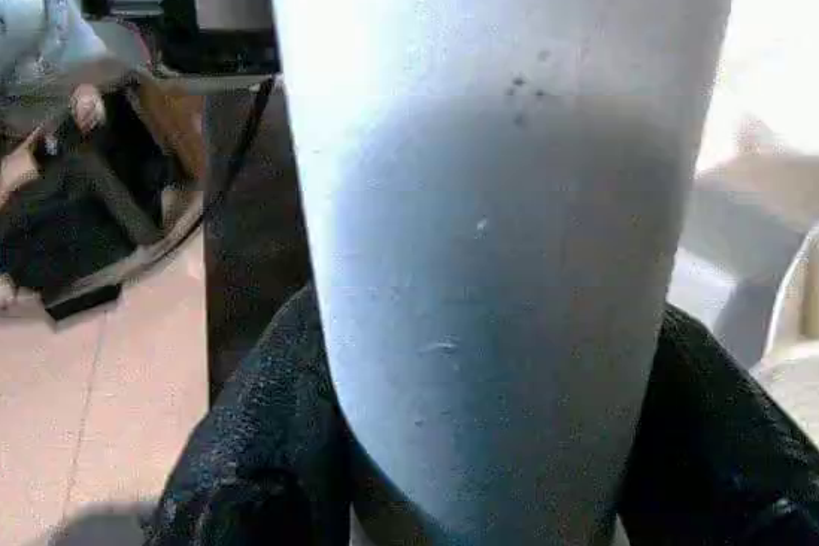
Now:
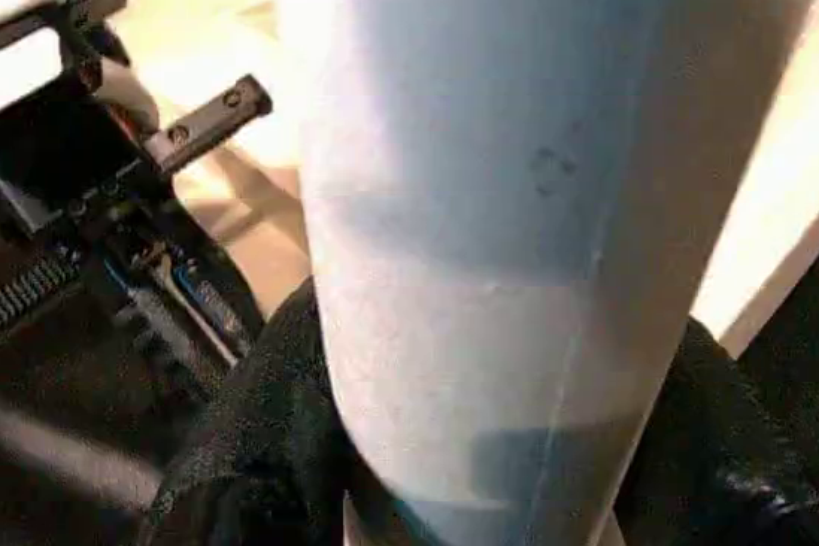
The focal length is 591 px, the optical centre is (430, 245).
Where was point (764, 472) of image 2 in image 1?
on the gripper
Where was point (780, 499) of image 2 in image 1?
on the gripper
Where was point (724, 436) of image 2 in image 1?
on the gripper
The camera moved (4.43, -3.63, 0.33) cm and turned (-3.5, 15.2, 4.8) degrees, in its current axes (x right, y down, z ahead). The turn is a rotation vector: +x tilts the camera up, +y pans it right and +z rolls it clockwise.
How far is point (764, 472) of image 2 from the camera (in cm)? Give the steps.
In image 1: it moves with the camera, so can't triangulate
Depth ≈ 6.4 cm
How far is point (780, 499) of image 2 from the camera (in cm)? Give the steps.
In image 1: it moves with the camera, so can't triangulate
Depth ≈ 6.1 cm
